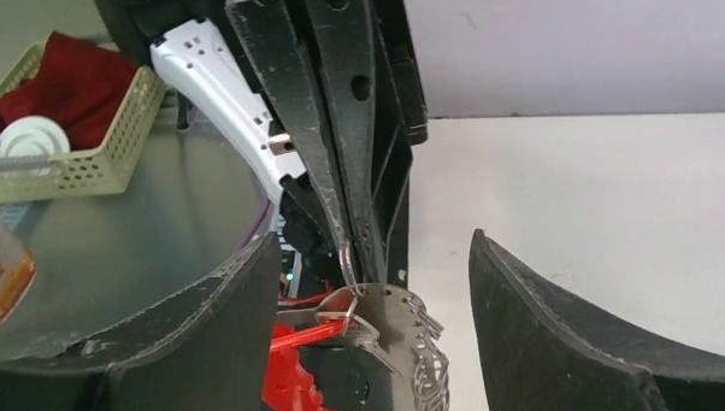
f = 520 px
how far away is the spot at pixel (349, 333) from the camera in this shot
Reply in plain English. Looking through the camera, the spot at pixel (349, 333) is about 19.9 centimetres away.
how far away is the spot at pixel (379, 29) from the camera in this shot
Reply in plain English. Looking through the camera, the spot at pixel (379, 29) is about 20.2 centimetres away.
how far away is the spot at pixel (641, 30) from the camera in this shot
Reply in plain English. Looking through the camera, the spot at pixel (641, 30) is about 67.0 centimetres away.
